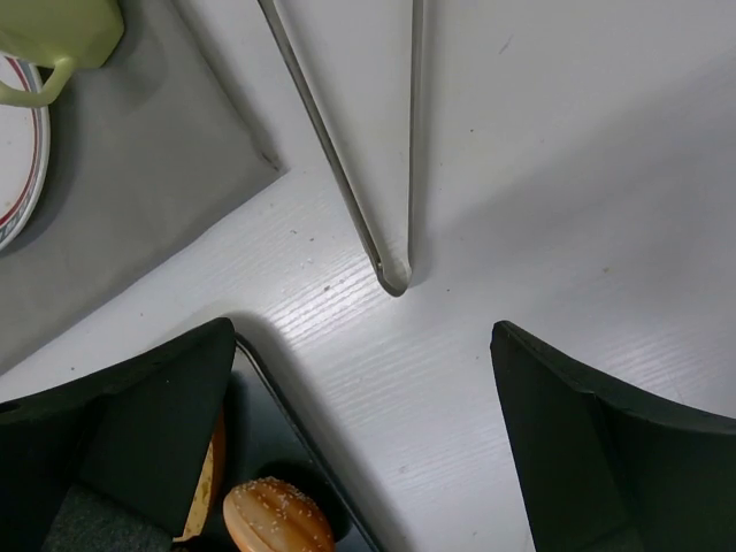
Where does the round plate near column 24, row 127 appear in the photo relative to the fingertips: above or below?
Above.
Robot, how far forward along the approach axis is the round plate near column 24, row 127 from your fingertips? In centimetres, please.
20.8 centimetres.
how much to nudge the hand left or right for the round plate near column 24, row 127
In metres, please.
Left 0.254 metres.
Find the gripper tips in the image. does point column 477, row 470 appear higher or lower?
Lower.
